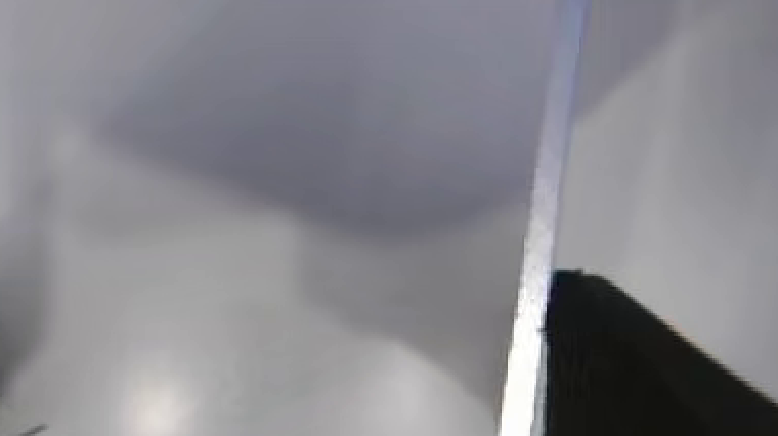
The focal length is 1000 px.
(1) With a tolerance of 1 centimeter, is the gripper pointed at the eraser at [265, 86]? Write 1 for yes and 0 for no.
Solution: 0
